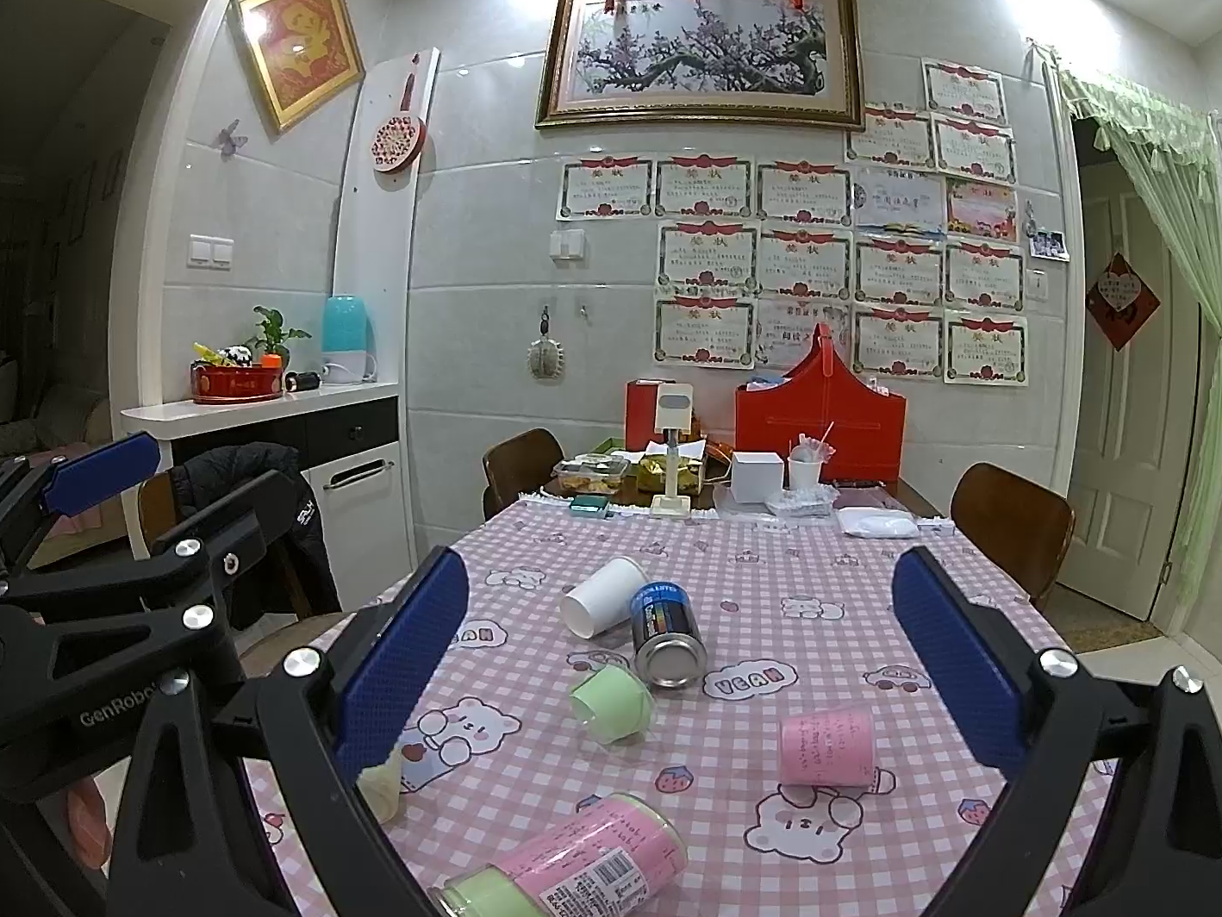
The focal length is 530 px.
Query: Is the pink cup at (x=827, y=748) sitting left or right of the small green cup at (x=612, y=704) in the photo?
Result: right
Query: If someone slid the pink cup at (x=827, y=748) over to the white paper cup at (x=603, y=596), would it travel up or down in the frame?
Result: up
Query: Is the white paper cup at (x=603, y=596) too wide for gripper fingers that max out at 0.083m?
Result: no
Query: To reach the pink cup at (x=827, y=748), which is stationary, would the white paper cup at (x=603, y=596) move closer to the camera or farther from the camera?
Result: closer
